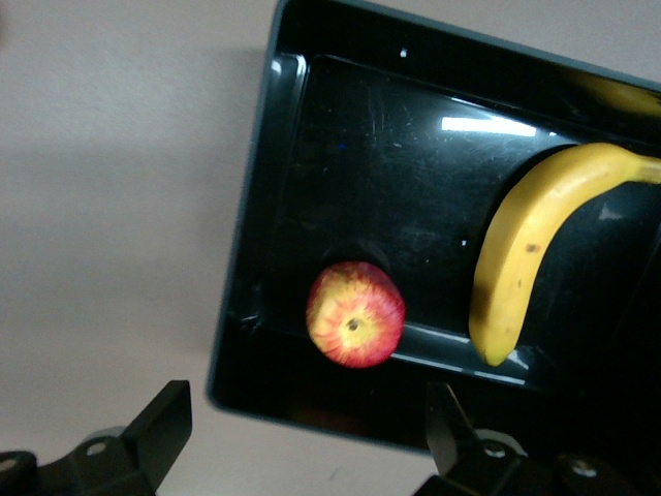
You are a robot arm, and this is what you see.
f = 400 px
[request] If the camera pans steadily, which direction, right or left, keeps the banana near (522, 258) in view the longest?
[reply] Right
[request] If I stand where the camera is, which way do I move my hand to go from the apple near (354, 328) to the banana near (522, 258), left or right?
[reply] Right
